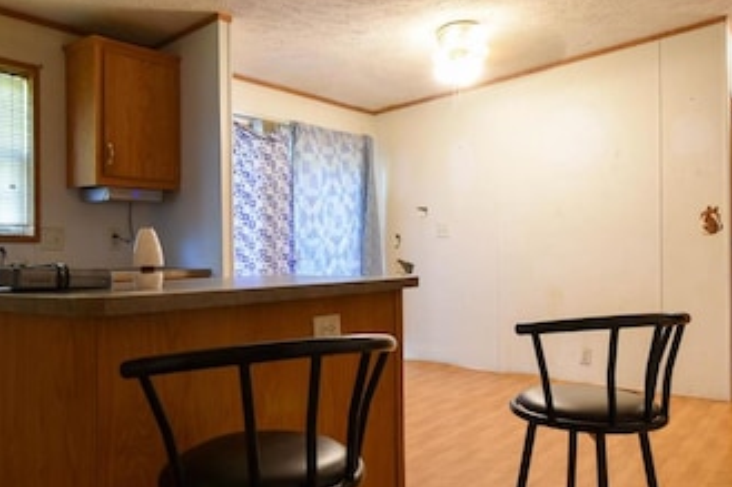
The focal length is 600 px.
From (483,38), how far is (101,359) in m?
3.41

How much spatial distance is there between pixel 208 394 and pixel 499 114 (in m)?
4.00

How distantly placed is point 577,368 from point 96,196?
3413 millimetres

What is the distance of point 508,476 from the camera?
2.59 metres

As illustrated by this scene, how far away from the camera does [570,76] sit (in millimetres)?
4431

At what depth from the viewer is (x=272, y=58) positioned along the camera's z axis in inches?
169

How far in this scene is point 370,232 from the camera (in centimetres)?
550

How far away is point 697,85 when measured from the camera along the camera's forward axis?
385 cm

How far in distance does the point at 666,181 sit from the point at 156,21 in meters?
3.36

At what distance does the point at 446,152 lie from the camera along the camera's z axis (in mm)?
5215

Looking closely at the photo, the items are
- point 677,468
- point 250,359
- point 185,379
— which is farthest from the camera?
point 677,468

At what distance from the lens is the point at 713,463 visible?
274 centimetres

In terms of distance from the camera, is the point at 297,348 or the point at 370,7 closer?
the point at 297,348

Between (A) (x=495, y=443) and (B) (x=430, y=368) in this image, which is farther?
(B) (x=430, y=368)

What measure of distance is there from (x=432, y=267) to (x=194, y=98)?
2584 millimetres

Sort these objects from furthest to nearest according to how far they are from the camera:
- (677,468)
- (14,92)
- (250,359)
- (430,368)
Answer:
(430,368) → (14,92) → (677,468) → (250,359)

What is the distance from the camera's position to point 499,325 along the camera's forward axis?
4851 mm

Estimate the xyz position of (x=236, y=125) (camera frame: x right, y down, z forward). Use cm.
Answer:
(-99, -89, 453)

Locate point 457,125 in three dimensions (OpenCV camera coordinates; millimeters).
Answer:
(769, -1003, 5137)

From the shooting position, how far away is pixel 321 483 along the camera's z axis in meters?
1.03

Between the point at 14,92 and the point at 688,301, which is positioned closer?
the point at 14,92

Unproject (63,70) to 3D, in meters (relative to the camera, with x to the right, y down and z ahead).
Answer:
(-1.79, -1.02, 3.49)

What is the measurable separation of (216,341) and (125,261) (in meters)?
2.70
